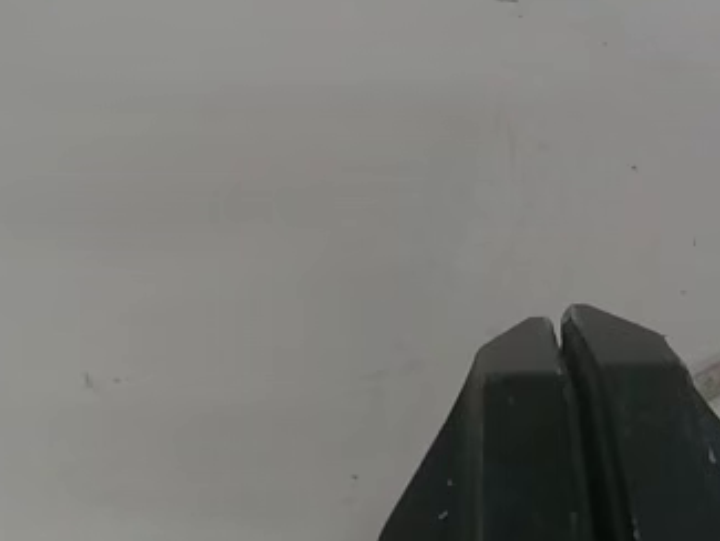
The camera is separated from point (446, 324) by 16 cm.
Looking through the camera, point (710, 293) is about 16 cm away.
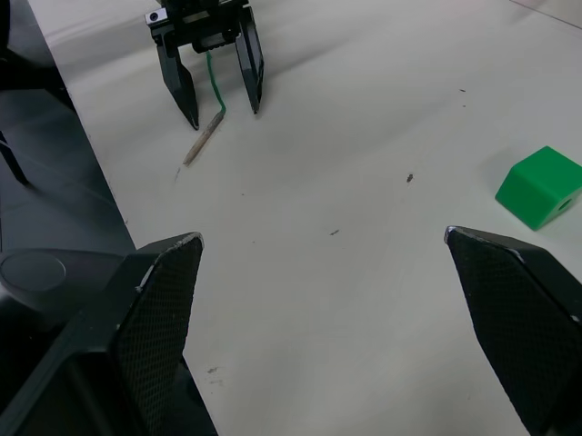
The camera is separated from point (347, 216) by 21 cm.
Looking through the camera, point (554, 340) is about 6 cm away.
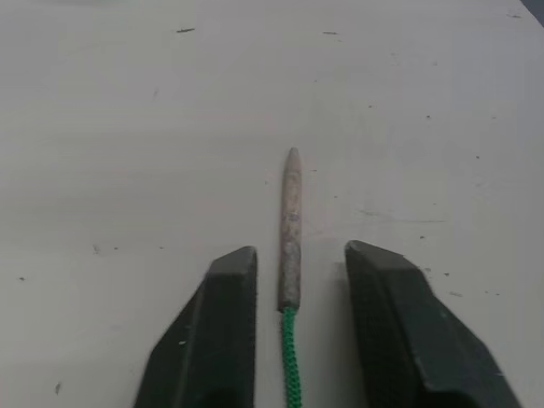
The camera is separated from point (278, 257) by 10 cm.
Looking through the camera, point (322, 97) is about 15 cm away.
